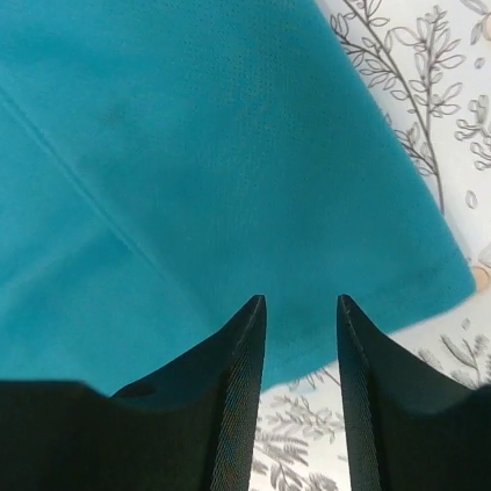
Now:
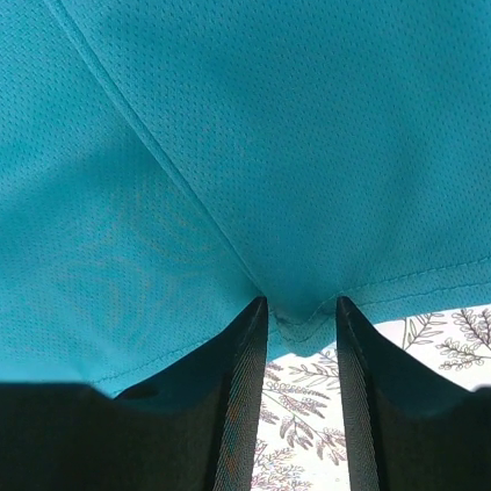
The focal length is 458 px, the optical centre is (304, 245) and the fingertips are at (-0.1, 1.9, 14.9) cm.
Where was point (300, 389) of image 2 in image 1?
[280, 437]
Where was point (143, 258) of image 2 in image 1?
[131, 322]
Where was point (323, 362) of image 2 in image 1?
[294, 410]
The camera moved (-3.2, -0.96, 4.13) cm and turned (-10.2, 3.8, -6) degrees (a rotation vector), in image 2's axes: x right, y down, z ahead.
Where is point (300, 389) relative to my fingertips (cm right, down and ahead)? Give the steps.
Same point in image 1: (280, 437)
Lens distortion: small
With the camera's turn undone = (280, 437) rotated by (10.2, -3.8, 6) degrees = (237, 343)
Disparity in x = 237 - 300 = -63 px
Pixels from centre = 237 - 304 = -67 px
Depth = (focal length × move right - pixels from centre × move ahead) / disparity = (458 × (-3.2) - (-67) × 4.13) / (-63) = (-1465.6 - (-276.71)) / (-63) = -1188.89 / (-63) = 18.9 cm
Right of the camera = (x - centre x) × depth / focal length = (300 - 304) × 18.9 / 458 = -0.2 cm
Down from the camera = (y - centre y) × depth / focal length = (389 - 245) × 18.9 / 458 = 5.9 cm
From the fingertips = (right, down, depth) - fingertips = (-0.2, 5.9, 18.9) - (-0.1, 1.9, 14.9) = (-0.1, 4.0, 4.0) cm
Would the fingertips close on that exact spot? no
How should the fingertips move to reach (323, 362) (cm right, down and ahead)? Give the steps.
Same point in image 1: (294, 410)
Lens distortion: small
With the camera's turn undone = (294, 410) rotated by (10.2, -3.8, 6) degrees = (252, 320)
Disparity in x = 252 - 323 = -71 px
Pixels from centre = 252 - 304 = -52 px
Depth = (focal length × move right - pixels from centre × move ahead) / disparity = (458 × (-3.2) - (-52) × 4.13) / (-71) = (-1465.6 - (-214.76)) / (-71) = -1250.84 / (-71) = 17.6 cm
Right of the camera = (x - centre x) × depth / focal length = (323 - 304) × 17.6 / 458 = 0.7 cm
Down from the camera = (y - centre y) × depth / focal length = (362 - 245) × 17.6 / 458 = 4.5 cm
From the fingertips = (right, down, depth) - fingertips = (0.7, 4.5, 17.6) - (-0.1, 1.9, 14.9) = (0.8, 2.6, 2.7) cm
Would the fingertips close on that exact spot? no
